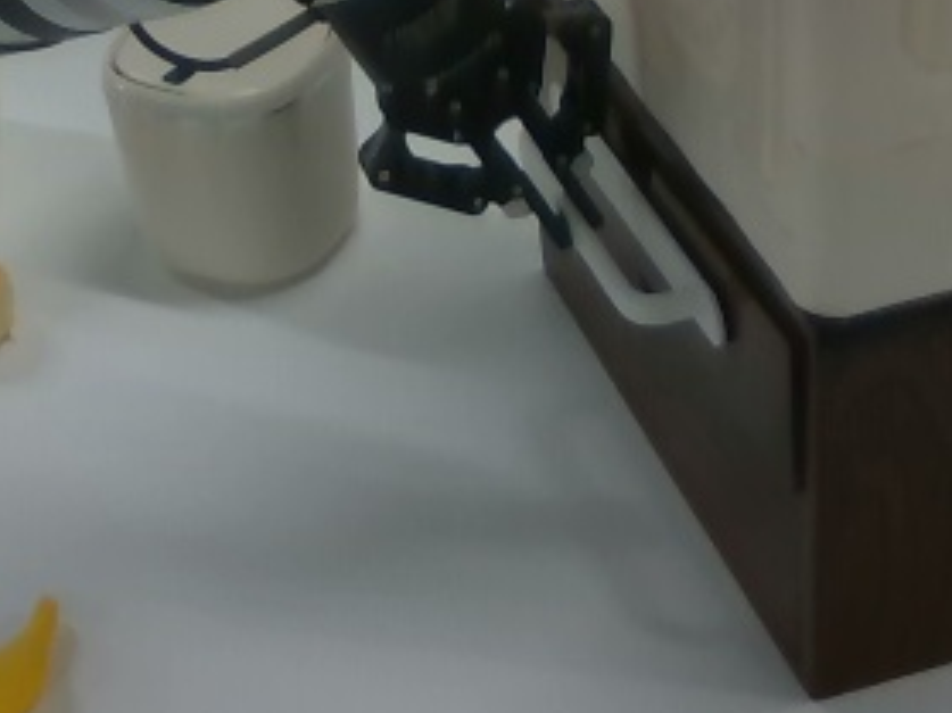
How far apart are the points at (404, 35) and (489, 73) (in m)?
0.06
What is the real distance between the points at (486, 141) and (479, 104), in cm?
1.7
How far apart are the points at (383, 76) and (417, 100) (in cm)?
2.8
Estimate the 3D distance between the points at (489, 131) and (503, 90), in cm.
2.1
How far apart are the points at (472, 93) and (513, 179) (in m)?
0.05
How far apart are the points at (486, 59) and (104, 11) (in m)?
0.20
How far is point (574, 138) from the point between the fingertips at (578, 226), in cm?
5.1
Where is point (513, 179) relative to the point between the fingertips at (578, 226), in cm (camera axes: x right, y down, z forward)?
-3.4, -2.3, -3.3
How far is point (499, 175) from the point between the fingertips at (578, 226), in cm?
5.9
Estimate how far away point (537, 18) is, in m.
0.90
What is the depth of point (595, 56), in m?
0.92
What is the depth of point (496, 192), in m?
0.94
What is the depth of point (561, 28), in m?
0.92
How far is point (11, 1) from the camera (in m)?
0.80
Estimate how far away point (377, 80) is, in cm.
89.8
